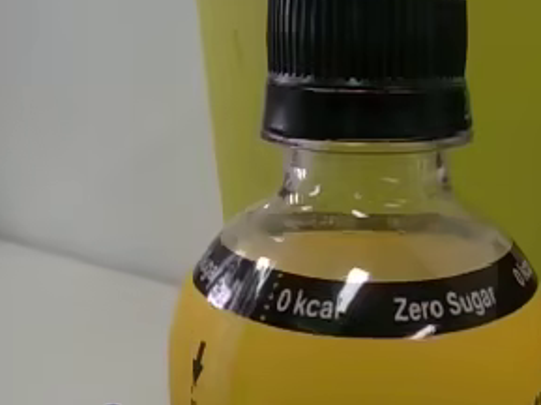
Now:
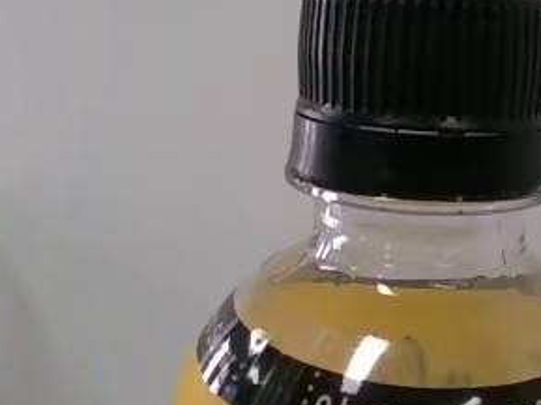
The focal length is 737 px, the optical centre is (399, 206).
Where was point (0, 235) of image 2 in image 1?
out of view
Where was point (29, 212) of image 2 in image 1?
out of view
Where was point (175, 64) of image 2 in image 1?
out of view
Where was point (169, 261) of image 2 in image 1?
out of view
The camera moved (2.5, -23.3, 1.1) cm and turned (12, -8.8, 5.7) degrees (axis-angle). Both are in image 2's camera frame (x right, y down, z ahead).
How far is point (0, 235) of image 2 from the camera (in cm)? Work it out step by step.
In image 1: out of view, so can't triangulate
Depth ~ 66.0 cm
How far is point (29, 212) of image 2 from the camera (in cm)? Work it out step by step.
In image 1: out of view, so can't triangulate
Depth ~ 63.0 cm
